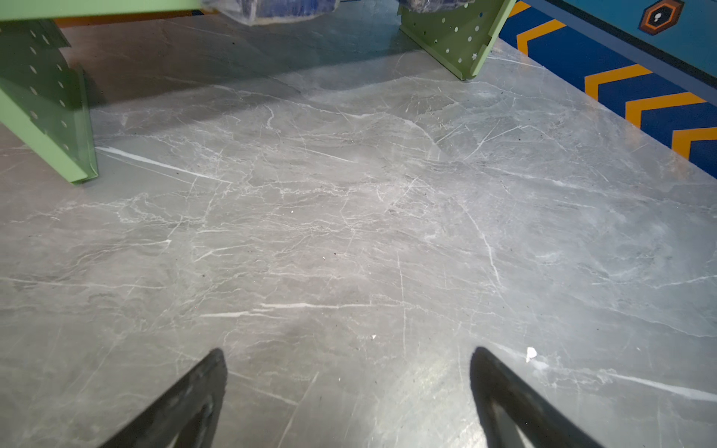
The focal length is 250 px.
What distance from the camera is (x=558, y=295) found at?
0.23 m

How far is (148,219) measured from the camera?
0.686 feet

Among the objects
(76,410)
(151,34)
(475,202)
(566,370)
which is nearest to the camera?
(76,410)

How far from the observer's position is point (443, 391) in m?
0.18

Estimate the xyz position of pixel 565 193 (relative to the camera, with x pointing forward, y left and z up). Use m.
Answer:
(0.306, -0.264, 0.030)

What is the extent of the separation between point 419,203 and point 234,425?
0.22 meters

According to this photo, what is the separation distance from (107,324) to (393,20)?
0.59 meters

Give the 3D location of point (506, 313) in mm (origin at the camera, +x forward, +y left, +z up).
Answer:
(214, -134, -75)

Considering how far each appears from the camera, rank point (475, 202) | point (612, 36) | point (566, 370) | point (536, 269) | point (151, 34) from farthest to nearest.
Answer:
1. point (612, 36)
2. point (151, 34)
3. point (475, 202)
4. point (536, 269)
5. point (566, 370)

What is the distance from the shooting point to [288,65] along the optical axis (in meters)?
0.36

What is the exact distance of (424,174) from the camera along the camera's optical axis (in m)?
0.28

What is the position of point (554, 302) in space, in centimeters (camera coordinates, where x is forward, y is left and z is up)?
(22.7, -18.5, -7.0)

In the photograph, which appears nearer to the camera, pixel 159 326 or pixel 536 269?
pixel 159 326

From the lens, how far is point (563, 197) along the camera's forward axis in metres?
0.30

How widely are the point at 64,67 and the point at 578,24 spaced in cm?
79.5

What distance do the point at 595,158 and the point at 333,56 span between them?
404mm

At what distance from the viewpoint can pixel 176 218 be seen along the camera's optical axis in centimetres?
21.3

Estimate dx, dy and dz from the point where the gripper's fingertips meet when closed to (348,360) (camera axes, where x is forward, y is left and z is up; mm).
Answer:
(84, 0, -43)

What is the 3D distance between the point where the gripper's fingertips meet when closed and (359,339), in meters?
0.10

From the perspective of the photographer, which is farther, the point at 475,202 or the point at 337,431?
the point at 475,202

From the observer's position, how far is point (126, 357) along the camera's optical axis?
0.16 metres

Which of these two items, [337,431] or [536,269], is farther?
[536,269]

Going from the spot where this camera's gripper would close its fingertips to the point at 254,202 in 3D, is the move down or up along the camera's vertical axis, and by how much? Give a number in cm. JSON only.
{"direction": "up", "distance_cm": 6.5}

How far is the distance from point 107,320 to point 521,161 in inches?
17.14

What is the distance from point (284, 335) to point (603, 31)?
702 mm

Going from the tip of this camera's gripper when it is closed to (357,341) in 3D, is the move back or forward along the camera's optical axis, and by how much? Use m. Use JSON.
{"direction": "forward", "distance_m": 0.091}

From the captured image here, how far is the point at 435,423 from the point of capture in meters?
0.17
